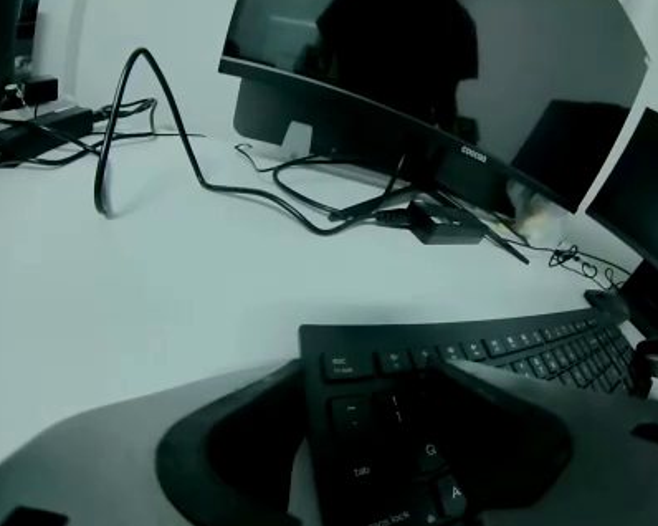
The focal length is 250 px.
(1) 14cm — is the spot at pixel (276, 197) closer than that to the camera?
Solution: No
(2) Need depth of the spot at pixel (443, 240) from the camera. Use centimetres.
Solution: 27.6cm
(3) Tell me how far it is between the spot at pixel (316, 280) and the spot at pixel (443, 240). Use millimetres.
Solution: 180mm
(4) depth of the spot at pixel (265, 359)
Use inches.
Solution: 4.9in
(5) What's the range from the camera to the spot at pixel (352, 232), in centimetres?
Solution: 24.1cm
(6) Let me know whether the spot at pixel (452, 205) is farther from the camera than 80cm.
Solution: No
